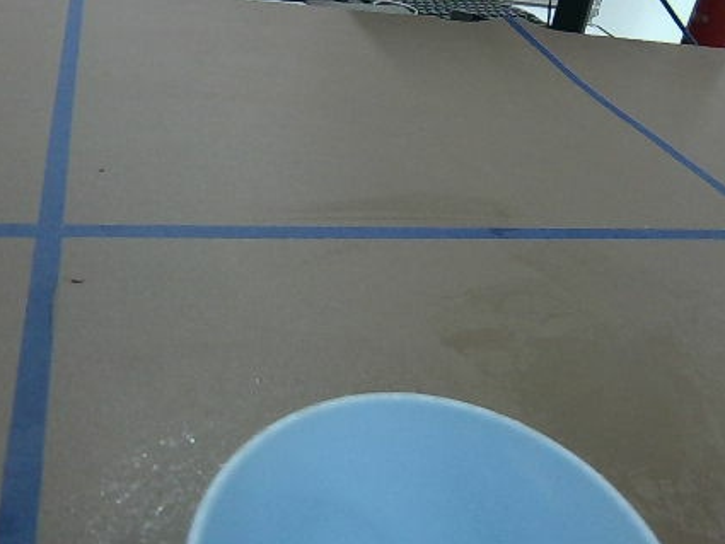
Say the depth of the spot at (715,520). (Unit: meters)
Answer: Depth: 0.258 metres.
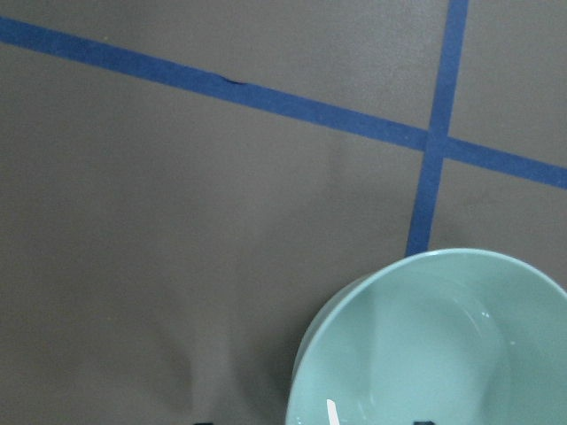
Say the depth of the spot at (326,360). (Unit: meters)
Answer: Depth: 0.166 metres.
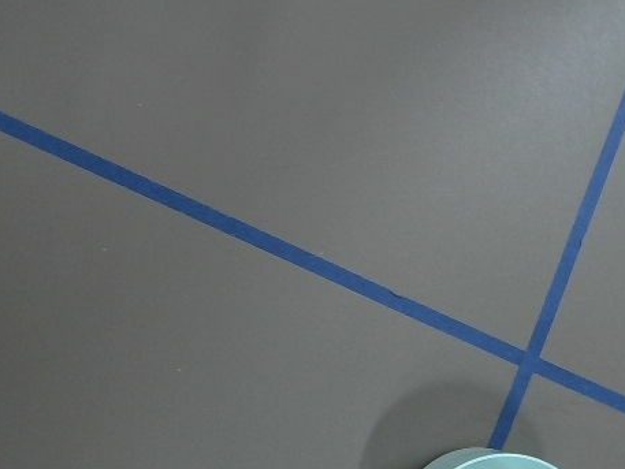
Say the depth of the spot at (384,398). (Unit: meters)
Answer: Depth: 0.385 metres.
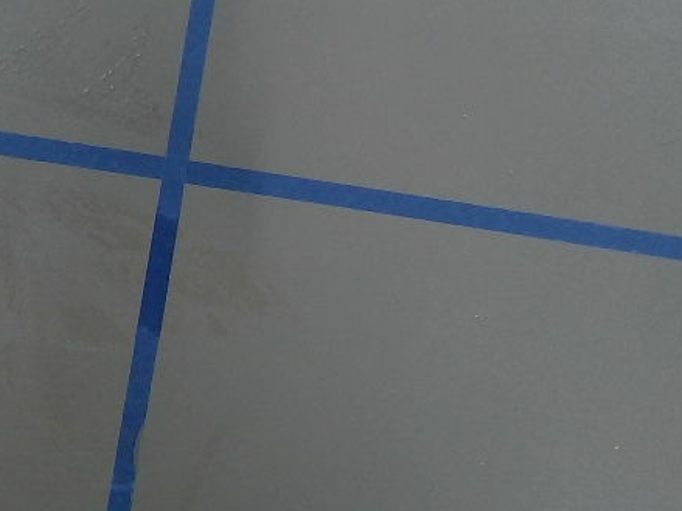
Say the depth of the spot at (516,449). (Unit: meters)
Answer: Depth: 0.311 metres.
